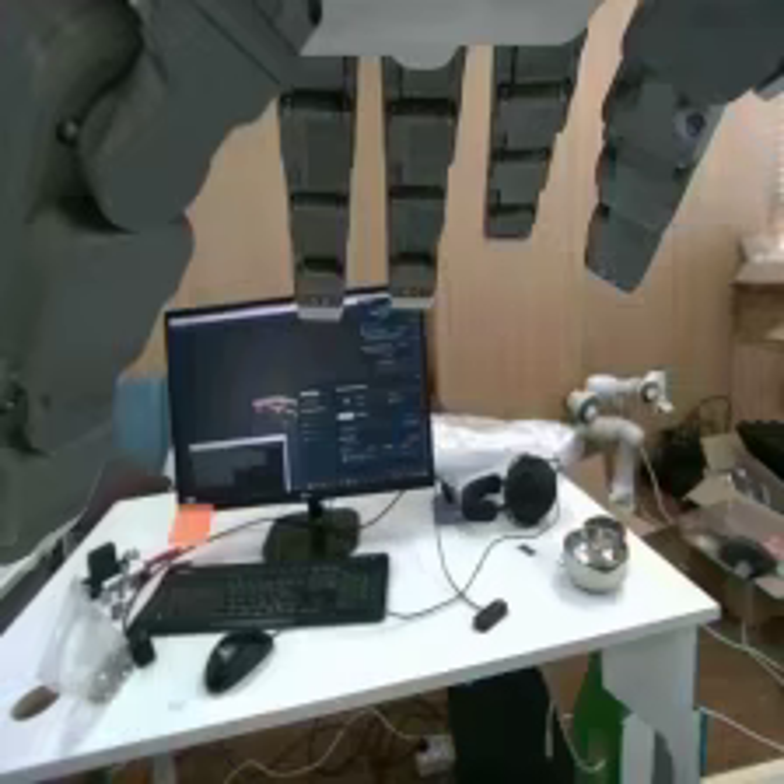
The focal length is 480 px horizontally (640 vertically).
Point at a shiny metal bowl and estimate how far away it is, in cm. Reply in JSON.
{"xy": [596, 558], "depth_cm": 82.0}
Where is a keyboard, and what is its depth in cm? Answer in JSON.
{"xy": [271, 596], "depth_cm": 85.2}
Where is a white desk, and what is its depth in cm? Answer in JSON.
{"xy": [456, 663], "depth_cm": 70.0}
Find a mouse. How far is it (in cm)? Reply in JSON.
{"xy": [239, 659], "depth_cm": 70.2}
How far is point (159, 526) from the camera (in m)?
1.160
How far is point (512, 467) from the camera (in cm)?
105.6
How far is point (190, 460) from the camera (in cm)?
99.1
